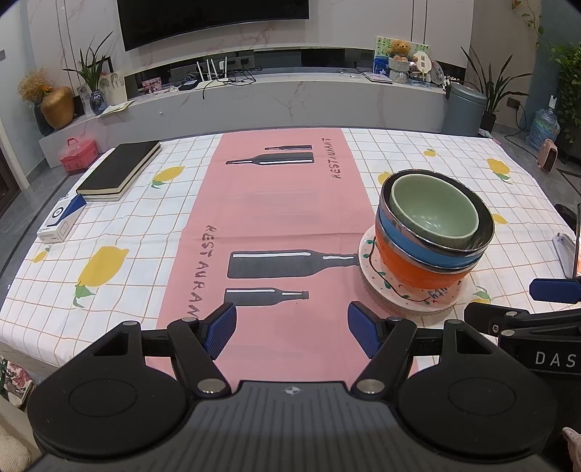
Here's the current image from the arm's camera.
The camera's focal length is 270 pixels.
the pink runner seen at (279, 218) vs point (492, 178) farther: Point (492, 178).
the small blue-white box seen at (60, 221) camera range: 0.381 m.
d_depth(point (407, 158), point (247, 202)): 0.091 m.
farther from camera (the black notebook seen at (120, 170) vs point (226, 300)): The black notebook seen at (120, 170).
